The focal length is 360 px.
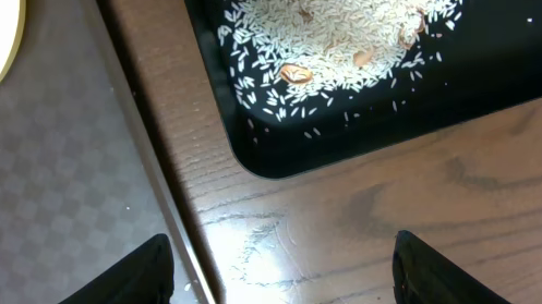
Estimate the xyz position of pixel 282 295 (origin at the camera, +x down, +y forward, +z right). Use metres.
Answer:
(0.102, 0.255, 0.009)

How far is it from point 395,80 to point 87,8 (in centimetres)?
20.0

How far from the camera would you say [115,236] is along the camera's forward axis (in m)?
0.24

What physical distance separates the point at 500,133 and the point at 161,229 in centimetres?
24.1

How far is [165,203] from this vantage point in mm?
236

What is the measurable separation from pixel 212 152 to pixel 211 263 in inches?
3.06

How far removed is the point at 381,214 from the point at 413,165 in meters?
0.04

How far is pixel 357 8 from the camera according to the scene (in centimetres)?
21.4

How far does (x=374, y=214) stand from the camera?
0.25 meters

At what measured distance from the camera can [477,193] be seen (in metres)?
0.25

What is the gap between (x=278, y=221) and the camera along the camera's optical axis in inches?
9.67

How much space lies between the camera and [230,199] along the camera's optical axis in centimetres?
24.1

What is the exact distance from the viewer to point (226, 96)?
21.7cm

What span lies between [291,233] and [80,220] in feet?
0.46

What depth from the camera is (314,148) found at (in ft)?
0.77

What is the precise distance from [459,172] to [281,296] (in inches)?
6.01

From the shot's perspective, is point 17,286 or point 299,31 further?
point 17,286

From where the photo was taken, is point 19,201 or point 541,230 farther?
point 541,230

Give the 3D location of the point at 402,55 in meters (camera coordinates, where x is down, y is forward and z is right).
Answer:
(-0.064, 0.227, 0.087)

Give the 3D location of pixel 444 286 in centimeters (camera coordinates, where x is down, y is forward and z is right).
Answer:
(2.5, 6.7, 3.3)
